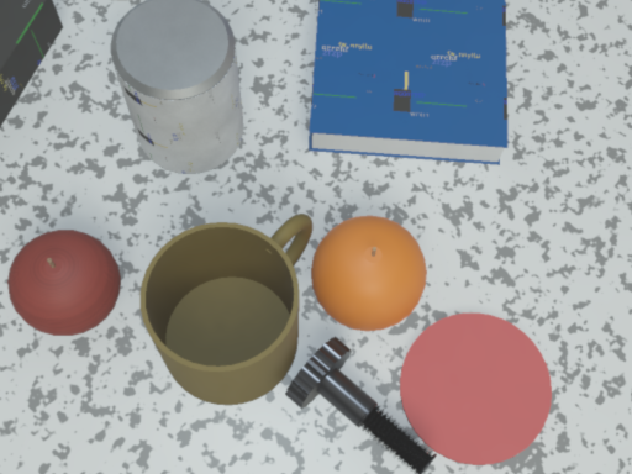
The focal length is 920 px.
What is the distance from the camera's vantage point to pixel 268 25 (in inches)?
27.45

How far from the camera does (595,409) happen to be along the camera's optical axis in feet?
1.949

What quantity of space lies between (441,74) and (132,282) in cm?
25.9

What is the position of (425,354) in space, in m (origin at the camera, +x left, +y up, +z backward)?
(-0.072, -0.078, -0.601)

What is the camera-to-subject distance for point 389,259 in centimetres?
55.7

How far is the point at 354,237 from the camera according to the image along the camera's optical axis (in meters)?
0.564

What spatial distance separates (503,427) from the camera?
58.4cm

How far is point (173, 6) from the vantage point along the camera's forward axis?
57.0 centimetres

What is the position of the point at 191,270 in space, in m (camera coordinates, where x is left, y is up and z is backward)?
(0.078, -0.021, -0.585)

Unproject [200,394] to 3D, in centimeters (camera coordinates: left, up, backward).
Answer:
(7.1, -9.7, -57.2)

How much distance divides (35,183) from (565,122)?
0.382 meters

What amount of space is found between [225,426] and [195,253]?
0.113 m

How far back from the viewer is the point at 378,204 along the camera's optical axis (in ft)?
2.116

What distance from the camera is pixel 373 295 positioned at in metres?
0.555

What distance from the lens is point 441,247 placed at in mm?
634

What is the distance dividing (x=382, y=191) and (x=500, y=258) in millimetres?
96
